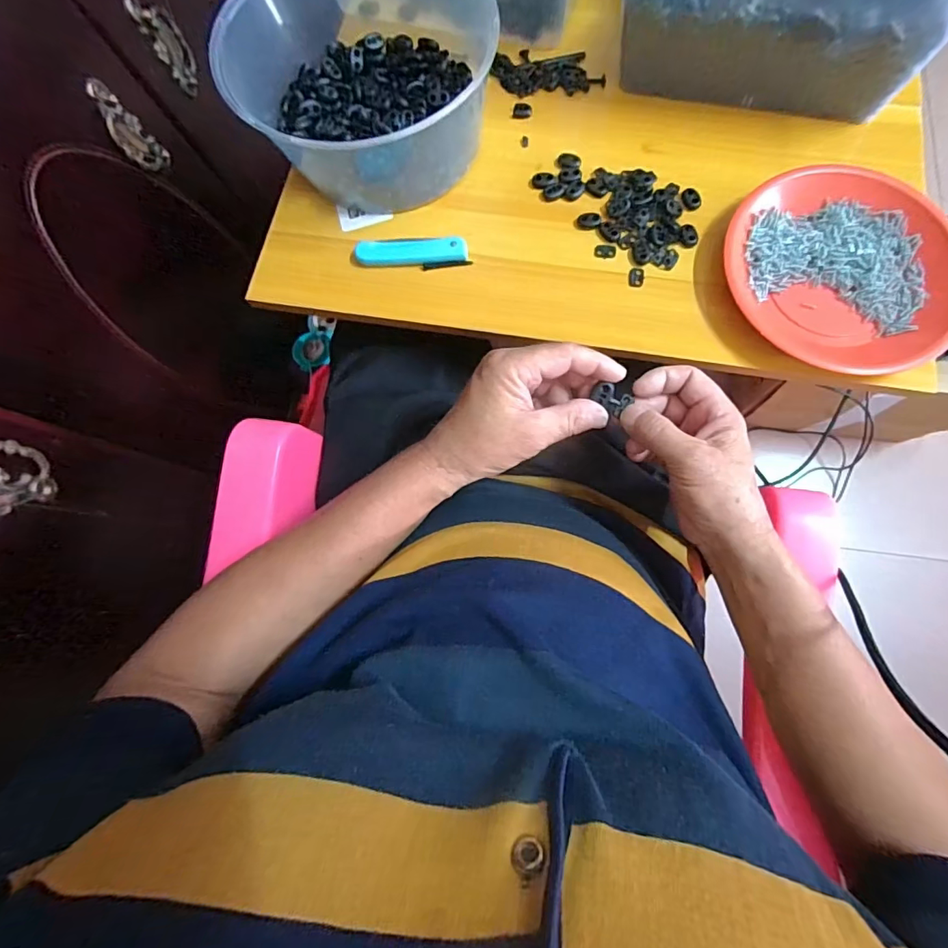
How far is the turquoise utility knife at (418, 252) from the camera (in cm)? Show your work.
Opposite edges: (351, 257), (469, 251)
True size parallel to the image plane ≈ 10.6 cm
Size in pixels = sqrt((469 - 351)^2 + (257 - 251)^2) = 118 px
Focal length ≈ 490 px
Distance from the camera = focal length * true size / size in pixels = 490 * 10.6 / 118 = 44.0 cm
